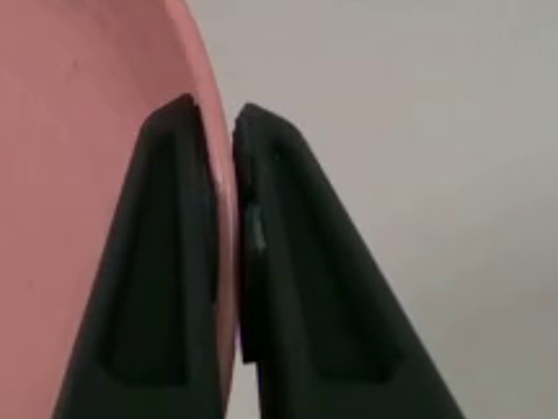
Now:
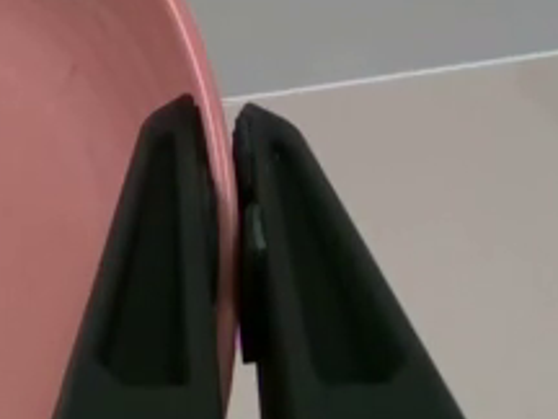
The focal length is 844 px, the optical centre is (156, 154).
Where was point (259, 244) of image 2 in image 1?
on the gripper
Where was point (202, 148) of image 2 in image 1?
on the gripper
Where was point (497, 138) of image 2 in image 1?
out of view
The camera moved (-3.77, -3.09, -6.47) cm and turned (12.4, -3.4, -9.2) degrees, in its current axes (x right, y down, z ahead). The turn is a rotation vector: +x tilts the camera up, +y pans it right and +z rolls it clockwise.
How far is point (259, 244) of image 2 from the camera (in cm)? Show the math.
In image 1: it moves with the camera, so can't triangulate
Estimated depth ≈ 9.6 cm
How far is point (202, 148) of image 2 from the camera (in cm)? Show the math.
In image 1: it moves with the camera, so can't triangulate
Estimated depth ≈ 11.1 cm
